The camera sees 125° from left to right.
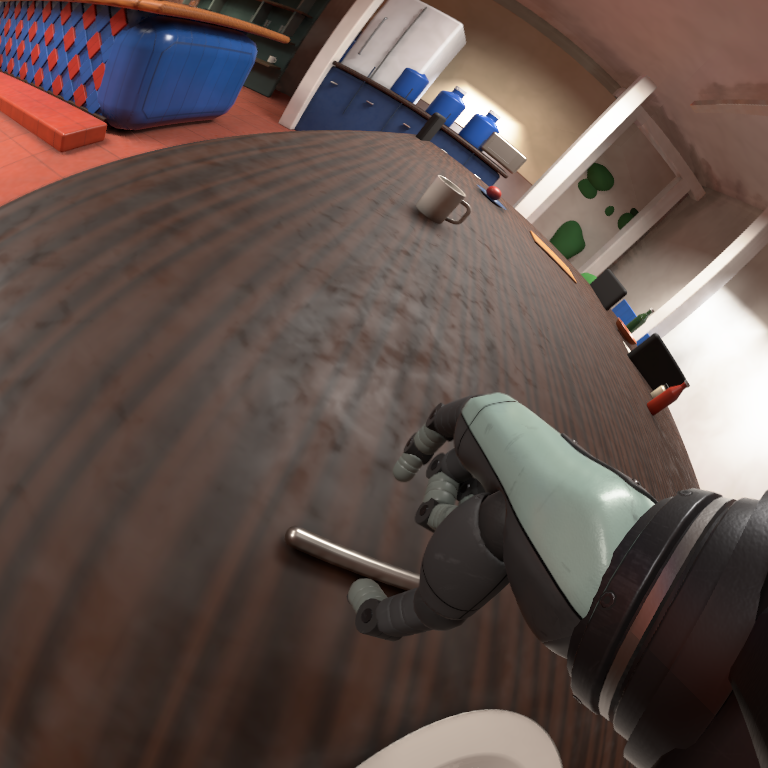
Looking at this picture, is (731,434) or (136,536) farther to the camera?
(731,434)

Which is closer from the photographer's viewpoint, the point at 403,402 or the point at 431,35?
the point at 403,402

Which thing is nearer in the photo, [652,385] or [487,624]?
[487,624]

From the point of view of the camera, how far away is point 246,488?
20.8cm

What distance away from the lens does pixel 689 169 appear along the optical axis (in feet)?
9.25

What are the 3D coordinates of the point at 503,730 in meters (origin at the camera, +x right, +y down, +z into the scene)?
(0.092, 0.268, 0.165)

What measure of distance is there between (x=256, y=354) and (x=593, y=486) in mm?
258

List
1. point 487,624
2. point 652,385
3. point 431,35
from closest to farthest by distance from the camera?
1. point 487,624
2. point 652,385
3. point 431,35

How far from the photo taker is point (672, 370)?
1539mm

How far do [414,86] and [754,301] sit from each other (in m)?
4.00

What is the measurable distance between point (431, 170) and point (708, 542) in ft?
4.95

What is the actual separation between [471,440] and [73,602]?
215mm

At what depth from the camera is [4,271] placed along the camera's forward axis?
0.15m

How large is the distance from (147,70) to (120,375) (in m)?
2.42

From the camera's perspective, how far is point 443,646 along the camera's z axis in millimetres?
210

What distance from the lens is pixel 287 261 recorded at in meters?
0.36

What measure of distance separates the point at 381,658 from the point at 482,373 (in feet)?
1.21

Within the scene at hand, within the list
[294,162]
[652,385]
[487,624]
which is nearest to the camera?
[487,624]

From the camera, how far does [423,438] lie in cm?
19.0

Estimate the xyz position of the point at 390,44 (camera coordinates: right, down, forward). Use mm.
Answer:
(65, -3395, 2339)

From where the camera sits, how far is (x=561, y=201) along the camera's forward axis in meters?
4.30

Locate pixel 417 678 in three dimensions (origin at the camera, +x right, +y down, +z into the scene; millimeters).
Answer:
(23, 207, 185)

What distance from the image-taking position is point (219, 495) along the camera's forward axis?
194 mm
